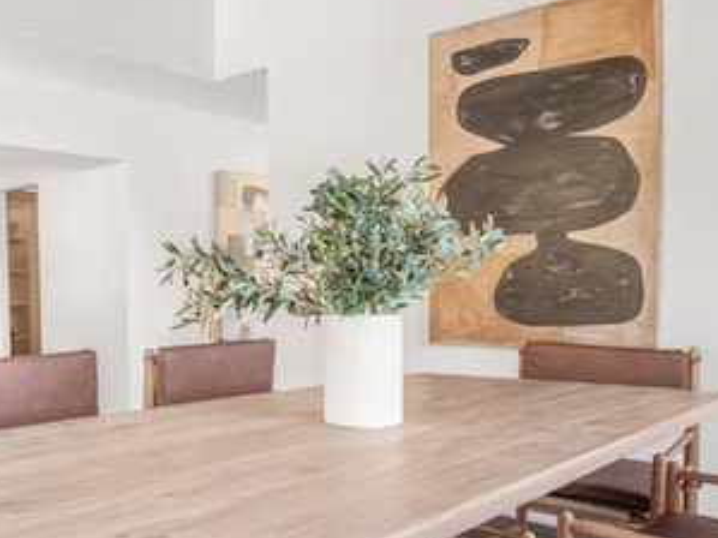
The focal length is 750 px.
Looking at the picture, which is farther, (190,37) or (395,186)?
(190,37)

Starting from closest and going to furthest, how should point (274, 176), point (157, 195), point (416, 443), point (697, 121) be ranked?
point (416, 443) → point (697, 121) → point (274, 176) → point (157, 195)

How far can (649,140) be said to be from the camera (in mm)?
2956

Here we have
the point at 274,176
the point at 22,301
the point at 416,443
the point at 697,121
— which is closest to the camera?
the point at 416,443

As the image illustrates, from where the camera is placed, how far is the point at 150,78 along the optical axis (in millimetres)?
4051

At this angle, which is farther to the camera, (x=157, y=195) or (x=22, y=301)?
(x=22, y=301)

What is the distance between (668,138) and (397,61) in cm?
119

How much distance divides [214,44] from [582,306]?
2402 mm

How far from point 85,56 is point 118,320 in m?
1.72

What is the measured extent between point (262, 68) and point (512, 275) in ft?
5.80

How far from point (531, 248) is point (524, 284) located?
0.14 meters

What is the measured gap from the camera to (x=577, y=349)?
8.16 feet

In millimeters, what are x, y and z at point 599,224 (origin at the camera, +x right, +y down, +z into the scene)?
(853, -154, 3026)

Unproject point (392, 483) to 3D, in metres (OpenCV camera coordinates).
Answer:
(0.04, 0.31, 1.08)

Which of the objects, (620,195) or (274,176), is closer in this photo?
(620,195)

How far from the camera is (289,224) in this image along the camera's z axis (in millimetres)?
3958

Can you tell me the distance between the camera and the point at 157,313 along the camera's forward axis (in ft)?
15.6

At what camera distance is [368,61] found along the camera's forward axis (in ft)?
12.0

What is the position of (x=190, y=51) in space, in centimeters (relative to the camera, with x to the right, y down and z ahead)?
(-90, -115, 398)

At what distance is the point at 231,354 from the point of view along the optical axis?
2.07m

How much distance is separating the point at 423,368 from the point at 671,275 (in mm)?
1054

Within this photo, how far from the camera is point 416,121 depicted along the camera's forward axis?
3502mm

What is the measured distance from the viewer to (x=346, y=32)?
3708 millimetres
